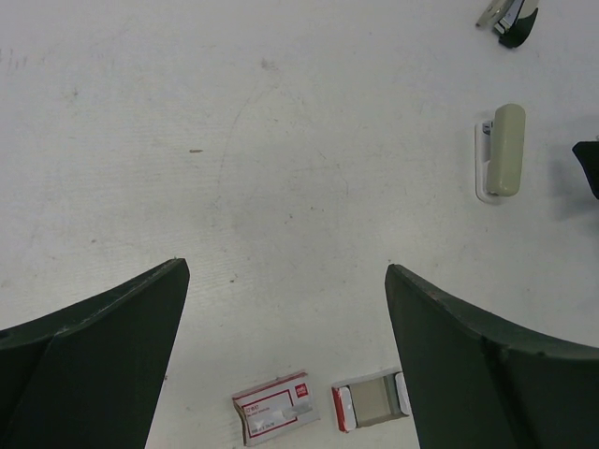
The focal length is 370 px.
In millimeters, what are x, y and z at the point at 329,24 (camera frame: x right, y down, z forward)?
(38, -241, 433)

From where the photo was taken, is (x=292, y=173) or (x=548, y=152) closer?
(x=292, y=173)

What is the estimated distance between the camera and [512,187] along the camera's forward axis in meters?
0.390

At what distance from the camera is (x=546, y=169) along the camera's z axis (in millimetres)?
455

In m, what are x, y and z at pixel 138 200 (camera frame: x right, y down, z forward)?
(-0.146, -0.026, 0.336)

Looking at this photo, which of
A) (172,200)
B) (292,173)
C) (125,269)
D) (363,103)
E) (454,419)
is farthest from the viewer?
(363,103)

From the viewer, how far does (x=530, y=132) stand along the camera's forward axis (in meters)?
0.465

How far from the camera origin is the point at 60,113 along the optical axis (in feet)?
1.108

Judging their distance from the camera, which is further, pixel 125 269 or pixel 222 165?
pixel 222 165

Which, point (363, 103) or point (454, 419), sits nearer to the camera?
point (454, 419)

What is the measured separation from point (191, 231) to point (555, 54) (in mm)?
548

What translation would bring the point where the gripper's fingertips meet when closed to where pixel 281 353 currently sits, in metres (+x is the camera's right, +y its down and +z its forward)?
(-0.010, 0.095, 0.183)

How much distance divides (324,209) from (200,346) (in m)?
0.175

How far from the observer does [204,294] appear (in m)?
0.330

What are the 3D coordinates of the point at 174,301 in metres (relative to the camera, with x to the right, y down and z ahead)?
(-0.045, 0.027, 0.136)

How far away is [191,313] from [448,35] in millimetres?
461

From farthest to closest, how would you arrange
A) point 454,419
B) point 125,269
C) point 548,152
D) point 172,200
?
1. point 548,152
2. point 172,200
3. point 125,269
4. point 454,419

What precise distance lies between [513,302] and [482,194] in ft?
0.410

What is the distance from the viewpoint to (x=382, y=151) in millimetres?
408

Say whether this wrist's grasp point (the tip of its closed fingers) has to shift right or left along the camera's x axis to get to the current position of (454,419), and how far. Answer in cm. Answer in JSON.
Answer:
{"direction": "right", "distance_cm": 4.1}

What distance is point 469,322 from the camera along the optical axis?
0.280 ft

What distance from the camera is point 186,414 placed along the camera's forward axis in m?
0.304

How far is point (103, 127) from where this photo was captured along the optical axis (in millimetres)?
344

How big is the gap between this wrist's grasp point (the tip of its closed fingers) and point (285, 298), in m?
0.202

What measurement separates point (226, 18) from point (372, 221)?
274 mm

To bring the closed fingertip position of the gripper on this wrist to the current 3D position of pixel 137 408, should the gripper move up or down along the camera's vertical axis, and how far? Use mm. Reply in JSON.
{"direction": "down", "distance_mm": 35}

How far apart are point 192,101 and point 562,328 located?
0.469 m
